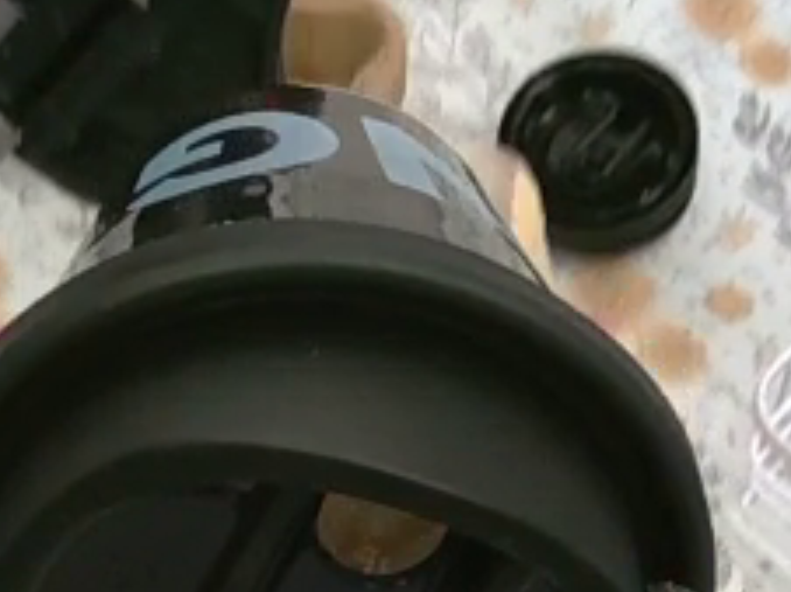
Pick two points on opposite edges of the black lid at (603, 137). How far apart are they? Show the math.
Real size ~ 9.4 cm
Edge pixels: (564, 58), (653, 236)
Apparent size = sqrt((653 - 564)**2 + (236 - 58)**2) = 199 px
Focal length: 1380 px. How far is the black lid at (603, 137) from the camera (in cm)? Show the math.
Distance = focal length * real size / apparent size = 1380 * 9.4 / 199 = 65.2 cm
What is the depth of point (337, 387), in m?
0.13
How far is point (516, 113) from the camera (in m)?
0.63
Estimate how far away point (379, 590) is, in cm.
13.9
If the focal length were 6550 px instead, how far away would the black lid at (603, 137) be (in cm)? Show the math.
Distance = focal length * real size / apparent size = 6550 * 9.4 / 199 = 309.4 cm
